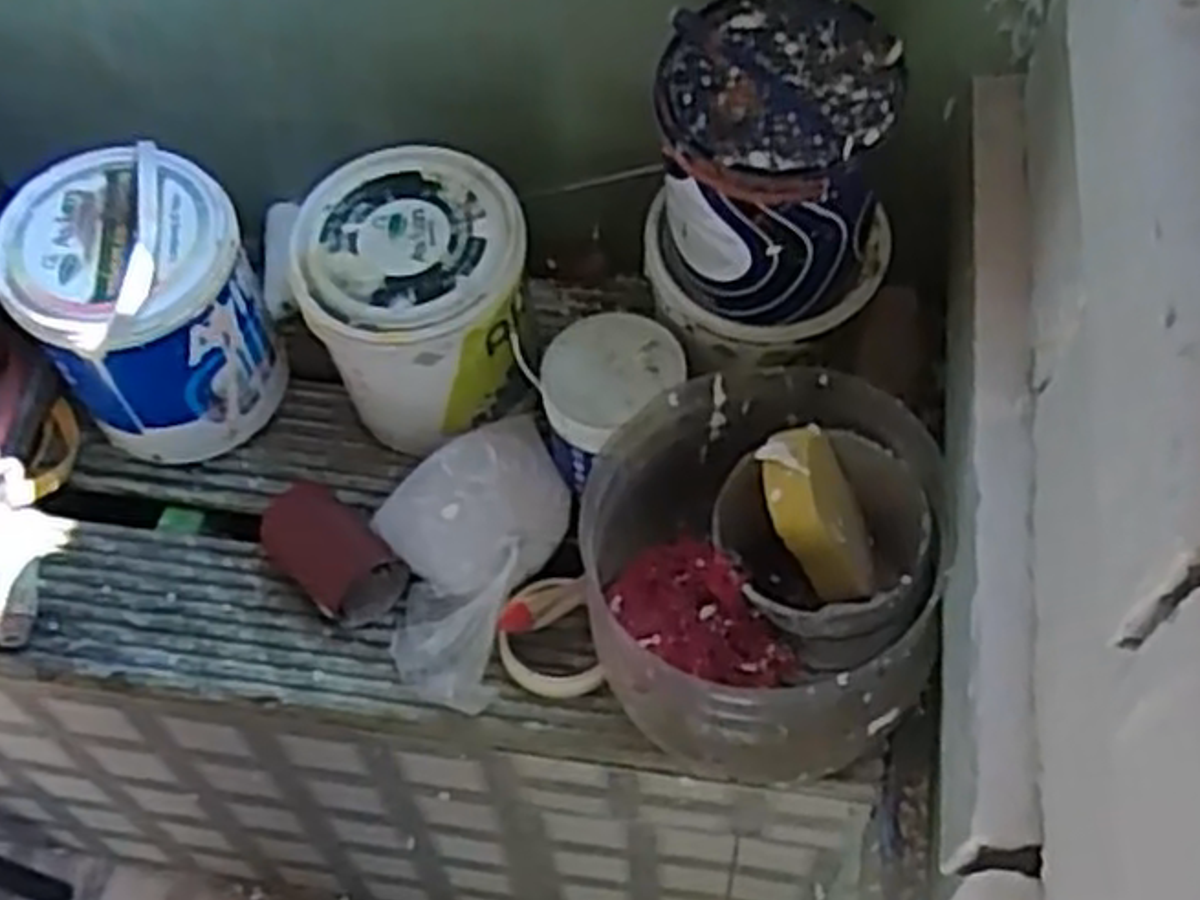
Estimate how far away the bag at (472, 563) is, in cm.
97.1
